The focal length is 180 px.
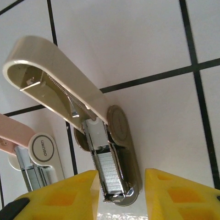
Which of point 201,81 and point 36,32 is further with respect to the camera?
point 36,32

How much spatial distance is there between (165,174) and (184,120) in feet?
0.137

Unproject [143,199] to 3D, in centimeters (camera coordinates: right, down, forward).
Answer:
(2.3, 6.1, 12.1)

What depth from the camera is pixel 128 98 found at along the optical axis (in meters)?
0.124

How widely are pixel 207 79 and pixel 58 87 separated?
84 millimetres

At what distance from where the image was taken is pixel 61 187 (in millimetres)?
72

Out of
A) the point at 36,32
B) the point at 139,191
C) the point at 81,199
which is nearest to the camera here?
the point at 81,199

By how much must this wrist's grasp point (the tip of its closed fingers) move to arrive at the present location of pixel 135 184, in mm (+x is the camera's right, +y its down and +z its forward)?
(11, 12, 21)

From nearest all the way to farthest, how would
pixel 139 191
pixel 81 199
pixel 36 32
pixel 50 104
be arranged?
1. pixel 81 199
2. pixel 50 104
3. pixel 139 191
4. pixel 36 32

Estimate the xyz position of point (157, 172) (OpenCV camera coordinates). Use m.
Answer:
(0.022, 0.029, 0.082)

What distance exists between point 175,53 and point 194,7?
1.10 inches

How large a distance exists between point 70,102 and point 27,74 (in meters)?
0.030

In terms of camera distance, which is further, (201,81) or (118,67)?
(118,67)

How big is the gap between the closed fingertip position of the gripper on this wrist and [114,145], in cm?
2.2

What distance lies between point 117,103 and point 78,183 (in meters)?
0.066

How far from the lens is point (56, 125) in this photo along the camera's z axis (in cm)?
15.4

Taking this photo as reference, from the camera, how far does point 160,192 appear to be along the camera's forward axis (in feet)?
0.212

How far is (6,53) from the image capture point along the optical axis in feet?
0.591

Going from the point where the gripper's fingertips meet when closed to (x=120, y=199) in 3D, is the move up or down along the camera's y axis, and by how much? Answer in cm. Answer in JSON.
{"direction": "down", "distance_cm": 2.0}

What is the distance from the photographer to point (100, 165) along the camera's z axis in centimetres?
11.4

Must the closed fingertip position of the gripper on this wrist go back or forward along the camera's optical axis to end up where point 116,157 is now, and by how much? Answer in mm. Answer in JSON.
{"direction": "forward", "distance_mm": 18}

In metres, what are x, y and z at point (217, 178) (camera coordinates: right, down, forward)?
(0.062, 0.039, 0.101)

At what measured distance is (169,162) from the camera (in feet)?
0.369

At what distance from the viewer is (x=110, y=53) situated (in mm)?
129

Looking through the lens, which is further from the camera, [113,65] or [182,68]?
[113,65]

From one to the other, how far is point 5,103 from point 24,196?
143mm

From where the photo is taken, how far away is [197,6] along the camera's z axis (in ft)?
0.339
